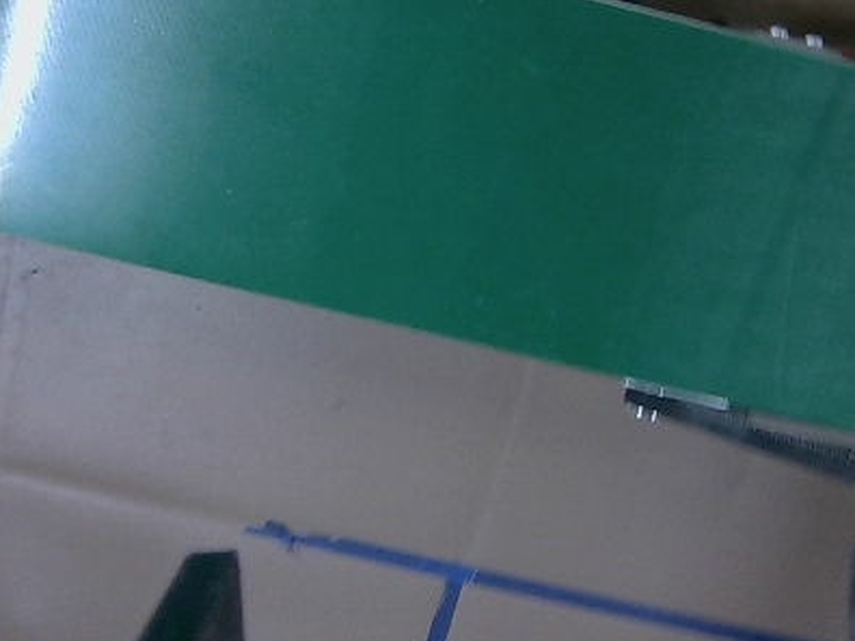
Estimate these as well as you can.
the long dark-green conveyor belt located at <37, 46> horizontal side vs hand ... Left
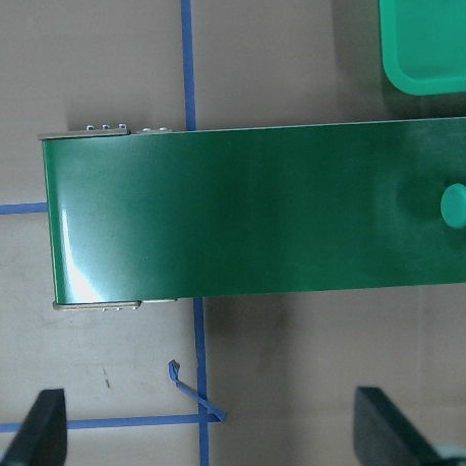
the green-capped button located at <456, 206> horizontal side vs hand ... Right
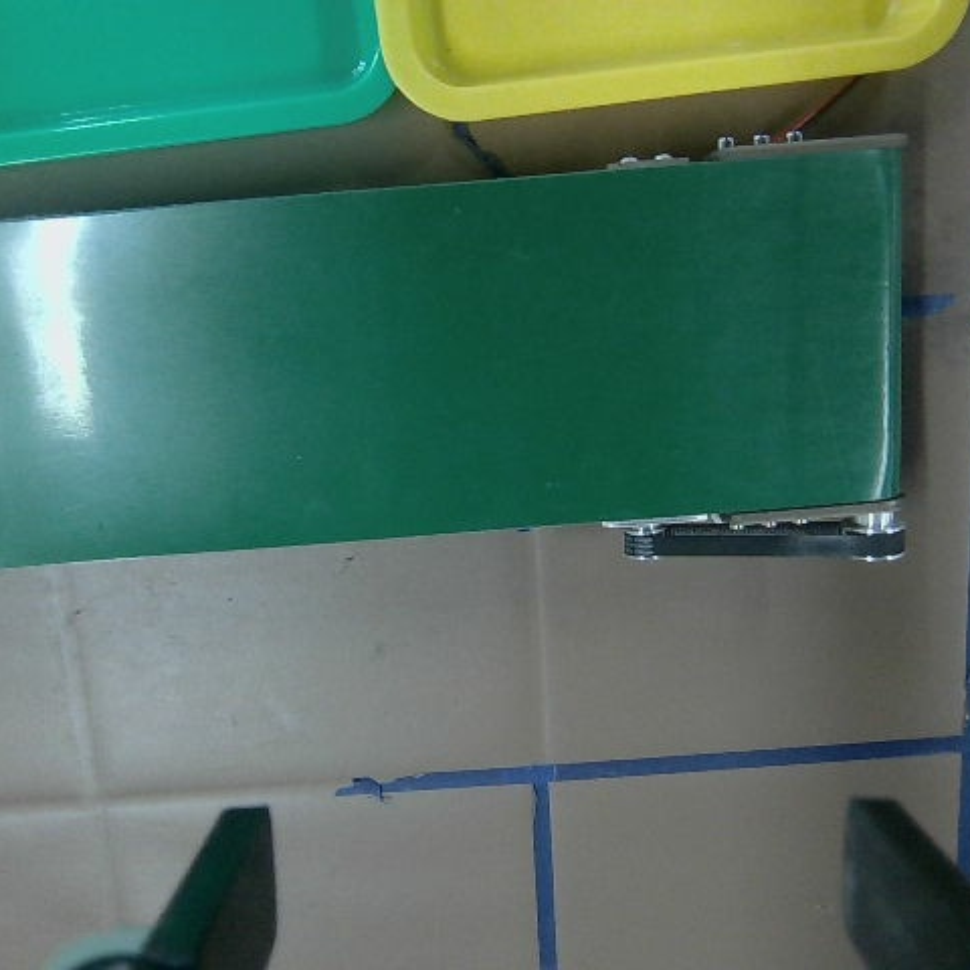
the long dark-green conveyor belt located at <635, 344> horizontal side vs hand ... Right
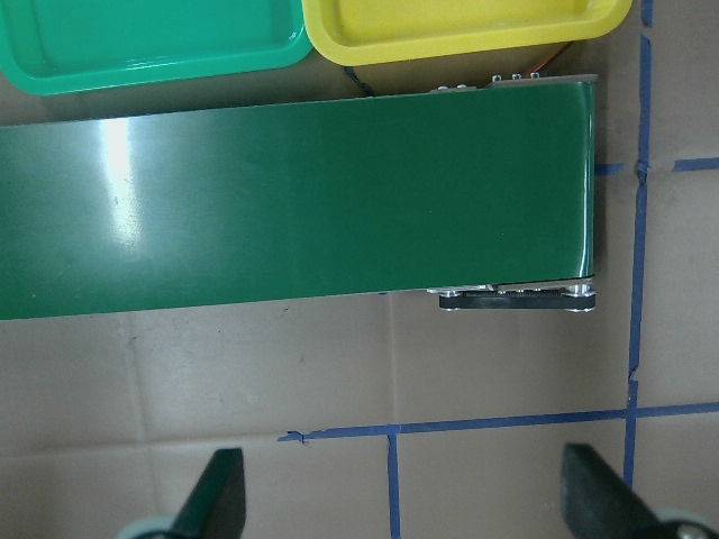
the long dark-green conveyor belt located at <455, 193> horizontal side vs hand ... Right
